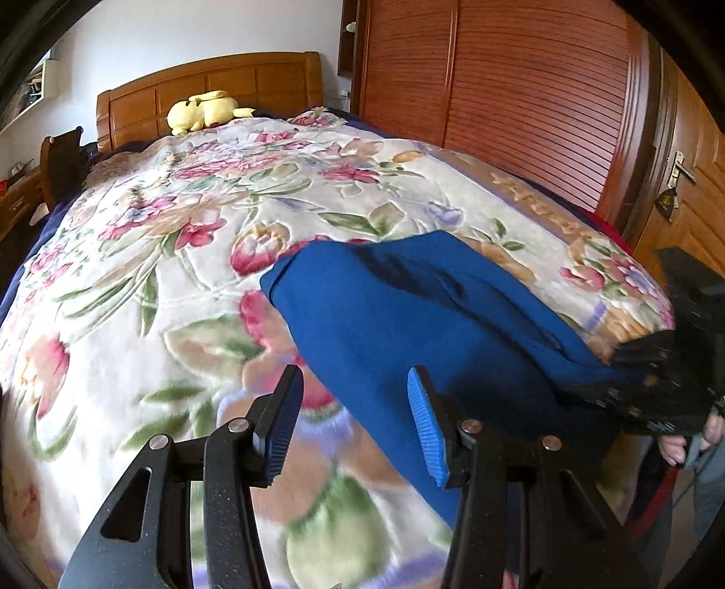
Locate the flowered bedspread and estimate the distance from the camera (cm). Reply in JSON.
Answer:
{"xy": [181, 253], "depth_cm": 35.3}

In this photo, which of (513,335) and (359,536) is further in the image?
(513,335)

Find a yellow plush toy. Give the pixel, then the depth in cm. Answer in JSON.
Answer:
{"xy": [203, 108], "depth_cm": 97.2}

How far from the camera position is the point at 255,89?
1.194m

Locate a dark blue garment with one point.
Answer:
(408, 317)

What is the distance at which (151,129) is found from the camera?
101.1cm

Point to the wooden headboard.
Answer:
[208,85]

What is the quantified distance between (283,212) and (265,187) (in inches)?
5.67

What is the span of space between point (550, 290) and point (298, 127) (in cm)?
120.1

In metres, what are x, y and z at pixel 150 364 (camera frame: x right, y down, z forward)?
(-0.198, 0.056, 0.216)

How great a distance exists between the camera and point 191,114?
950mm

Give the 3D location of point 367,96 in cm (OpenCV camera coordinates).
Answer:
(7.3, -112.2, 118.7)

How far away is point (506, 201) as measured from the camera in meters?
0.500

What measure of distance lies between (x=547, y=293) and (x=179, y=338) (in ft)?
1.529

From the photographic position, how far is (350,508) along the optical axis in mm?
149

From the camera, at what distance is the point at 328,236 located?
0.397 meters

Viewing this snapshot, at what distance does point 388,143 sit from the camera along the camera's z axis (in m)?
0.704

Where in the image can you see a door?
[689, 190]

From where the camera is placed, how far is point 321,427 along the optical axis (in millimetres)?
193

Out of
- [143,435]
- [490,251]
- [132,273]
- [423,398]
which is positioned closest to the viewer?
[423,398]

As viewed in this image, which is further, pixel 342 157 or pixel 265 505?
pixel 342 157

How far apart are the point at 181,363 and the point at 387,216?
14.75 inches
